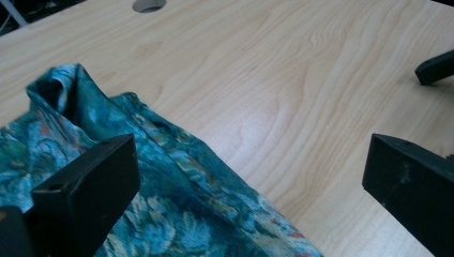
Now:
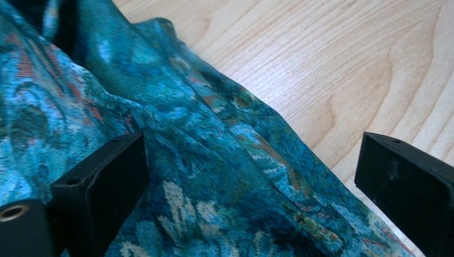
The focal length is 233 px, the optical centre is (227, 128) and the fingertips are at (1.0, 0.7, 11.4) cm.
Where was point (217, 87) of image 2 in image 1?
[167, 130]
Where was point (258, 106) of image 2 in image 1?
[192, 139]
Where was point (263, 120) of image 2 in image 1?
[194, 147]
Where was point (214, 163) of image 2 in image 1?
[154, 173]
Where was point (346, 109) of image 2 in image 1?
[249, 133]
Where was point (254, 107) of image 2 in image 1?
[190, 140]
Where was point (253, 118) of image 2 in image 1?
[187, 147]
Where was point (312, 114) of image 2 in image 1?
[227, 139]
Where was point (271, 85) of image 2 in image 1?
[201, 125]
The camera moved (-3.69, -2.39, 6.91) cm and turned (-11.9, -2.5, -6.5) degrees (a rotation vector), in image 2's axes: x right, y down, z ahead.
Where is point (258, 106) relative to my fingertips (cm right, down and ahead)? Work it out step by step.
Match in image 1: (192, 139)
Lens distortion: small
With the camera's turn undone = (192, 139) rotated by (11.9, 2.5, 6.5) degrees = (204, 87)
Disparity in x = 204 - 258 = -54 px
Pixels from centre = 204 - 227 = -23 px
Depth = (focal length × move right - pixels from centre × move ahead) / disparity = (233 × (-3.69) - (-23) × 6.91) / (-54) = (-859.77 - (-158.93)) / (-54) = -700.84 / (-54) = 13.0 cm
Right of the camera = (x - centre x) × depth / focal length = (258 - 227) × 13.0 / 233 = 1.7 cm
Down from the camera = (y - centre y) × depth / focal length = (106 - 128) × 13.0 / 233 = -1.2 cm
From the fingertips = (right, down, depth) - fingertips = (1.7, -1.2, 13.0) - (1.0, 0.7, 11.4) = (0.7, -1.9, 1.6) cm
Would closing now pinch that exact spot? no
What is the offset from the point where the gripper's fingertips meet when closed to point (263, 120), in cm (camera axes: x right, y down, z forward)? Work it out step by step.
Match in image 1: (194, 147)
Lens distortion: small
With the camera's turn undone = (194, 147) rotated by (11.9, 2.5, 6.5) degrees = (205, 95)
Disparity in x = 205 - 263 = -58 px
Pixels from centre = 205 - 227 = -22 px
Depth = (focal length × move right - pixels from centre × move ahead) / disparity = (233 × (-3.69) - (-22) × 6.91) / (-58) = (-859.77 - (-152.02)) / (-58) = -707.75 / (-58) = 12.2 cm
Right of the camera = (x - centre x) × depth / focal length = (263 - 227) × 12.2 / 233 = 1.9 cm
Down from the camera = (y - centre y) × depth / focal length = (120 - 128) × 12.2 / 233 = -0.4 cm
From the fingertips = (right, down, depth) - fingertips = (1.9, -0.4, 12.2) - (1.0, 0.7, 11.4) = (0.9, -1.1, 0.8) cm
Would closing now pinch that exact spot? maybe
